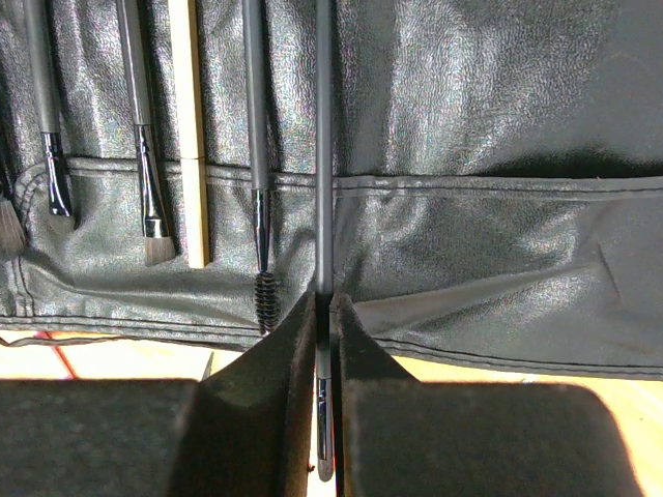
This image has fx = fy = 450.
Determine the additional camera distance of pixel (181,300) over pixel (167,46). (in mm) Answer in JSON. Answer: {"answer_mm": 34}
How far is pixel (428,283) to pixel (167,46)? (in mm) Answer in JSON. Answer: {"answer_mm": 118}
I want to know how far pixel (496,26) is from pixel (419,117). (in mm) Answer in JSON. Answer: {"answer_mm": 34}
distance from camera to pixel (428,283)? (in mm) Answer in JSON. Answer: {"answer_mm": 158}
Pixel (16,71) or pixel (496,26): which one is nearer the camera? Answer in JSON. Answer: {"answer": "pixel (496,26)"}
